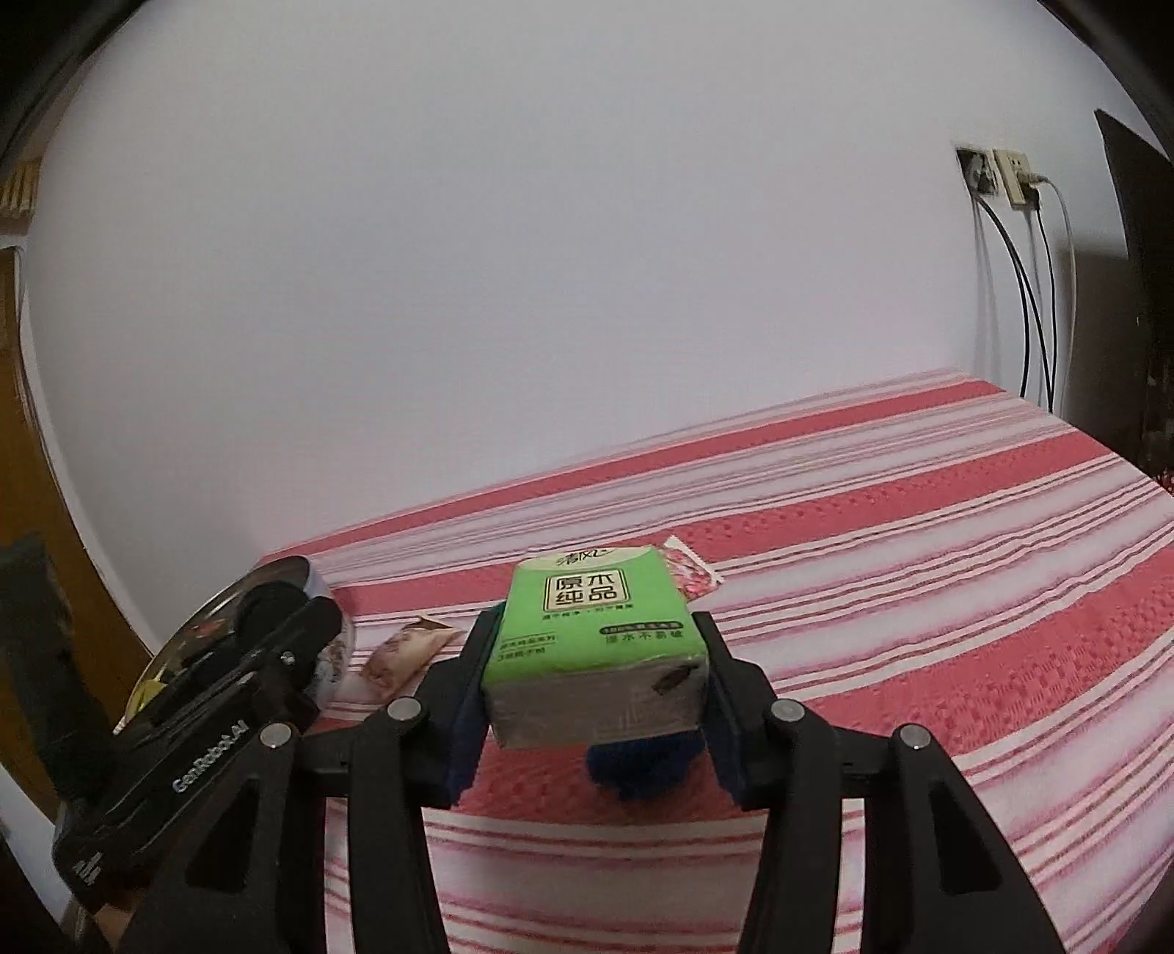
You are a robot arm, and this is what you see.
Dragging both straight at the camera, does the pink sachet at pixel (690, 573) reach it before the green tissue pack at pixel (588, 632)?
no
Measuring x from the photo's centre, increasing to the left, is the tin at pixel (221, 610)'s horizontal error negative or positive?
positive
